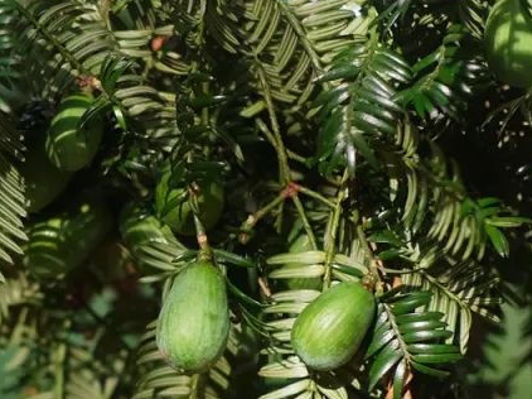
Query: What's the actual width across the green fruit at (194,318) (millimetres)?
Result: 17 millimetres
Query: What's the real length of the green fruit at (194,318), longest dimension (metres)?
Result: 0.027 metres
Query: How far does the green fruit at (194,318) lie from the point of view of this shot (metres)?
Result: 0.345 metres
